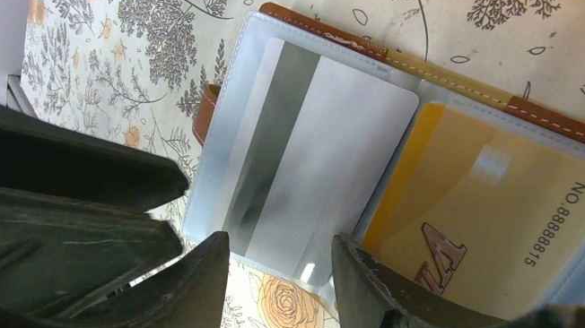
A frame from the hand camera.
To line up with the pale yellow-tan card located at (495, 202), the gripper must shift right.
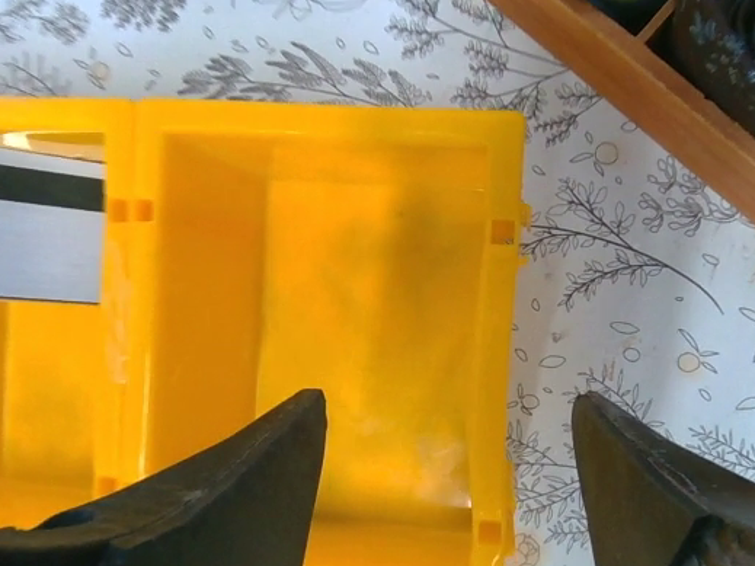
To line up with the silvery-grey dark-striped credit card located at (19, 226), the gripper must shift left.
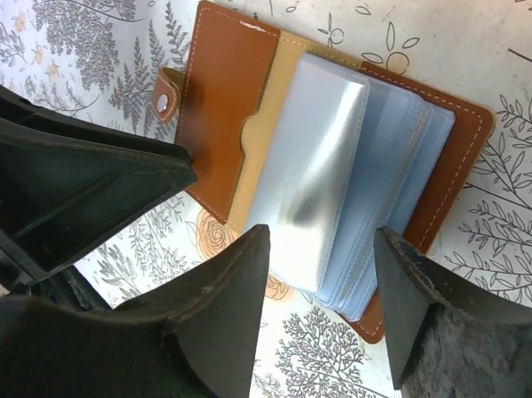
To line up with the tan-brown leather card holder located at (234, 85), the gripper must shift left.
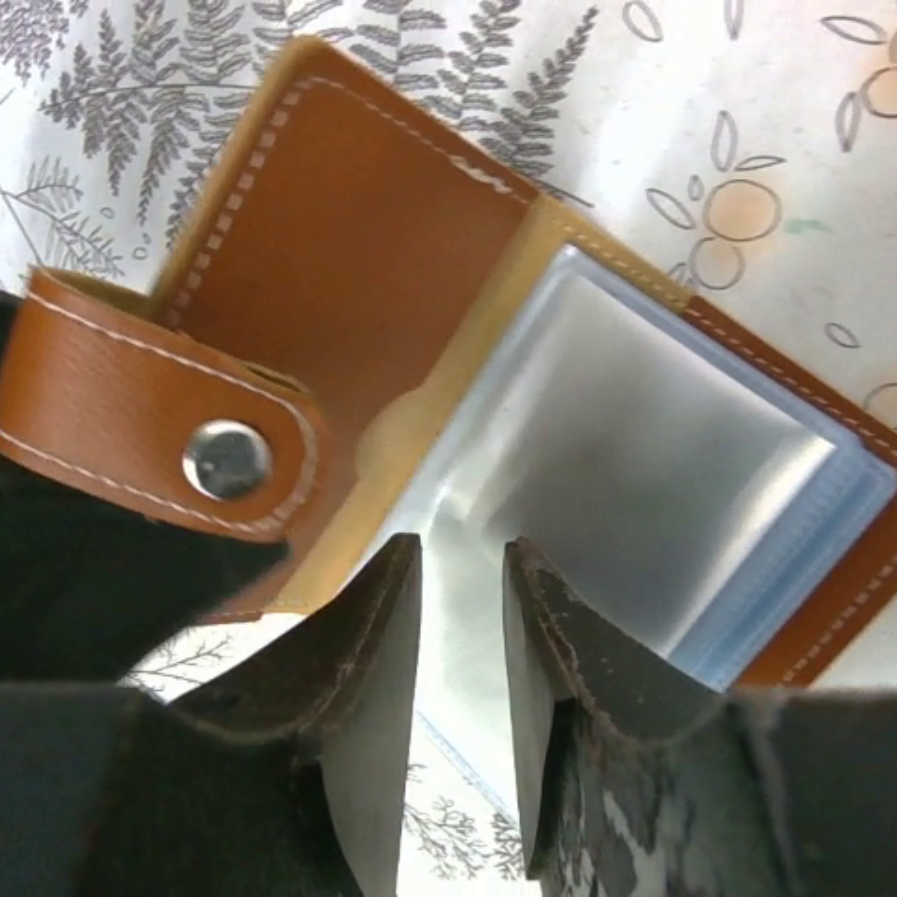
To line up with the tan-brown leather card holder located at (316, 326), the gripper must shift left.
